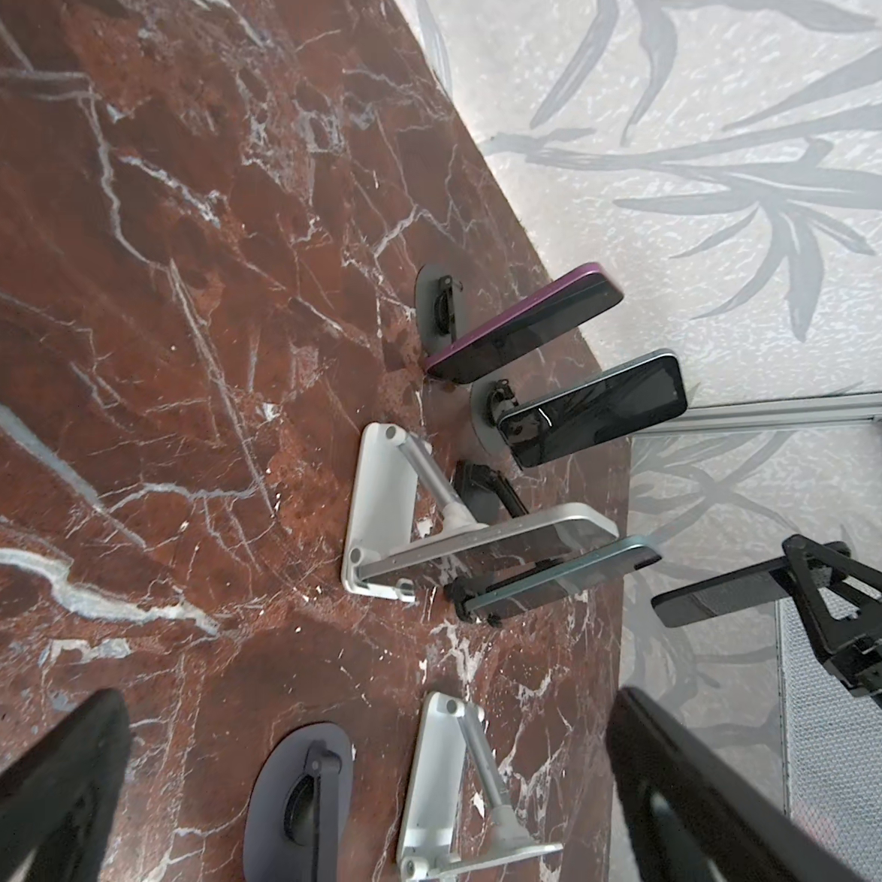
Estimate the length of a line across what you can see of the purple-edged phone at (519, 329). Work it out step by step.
Actual size ~ 14.5 cm
Opposite edges: (435, 377), (610, 278)
Size in pixels = sqrt((610 - 435)**2 + (377 - 278)**2) = 201 px
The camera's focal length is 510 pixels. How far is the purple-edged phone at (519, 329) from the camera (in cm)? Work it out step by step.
Distance = focal length * actual size / size in pixels = 510 * 14.5 / 201 = 36.8 cm
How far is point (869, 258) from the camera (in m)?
0.570
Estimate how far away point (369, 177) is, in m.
0.386
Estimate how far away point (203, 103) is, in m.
0.279
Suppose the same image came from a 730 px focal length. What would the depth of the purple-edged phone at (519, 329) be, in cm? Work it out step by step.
Distance = focal length * actual size / size in pixels = 730 * 14.5 / 201 = 52.7 cm
